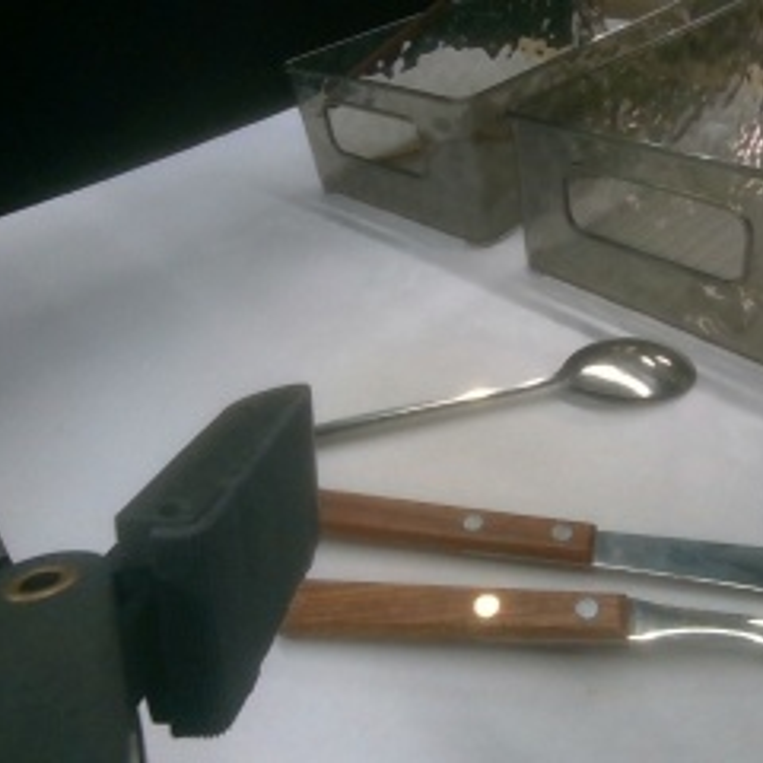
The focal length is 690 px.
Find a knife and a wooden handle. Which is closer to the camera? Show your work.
Knife: at (357, 516), depth ≈ 22.0 cm
Wooden handle: at (341, 611), depth ≈ 19.3 cm
Comparison: 19.3 < 22.0
Closer to the camera: wooden handle
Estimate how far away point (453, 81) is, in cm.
48.9
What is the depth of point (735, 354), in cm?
27.0
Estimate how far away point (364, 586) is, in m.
0.197
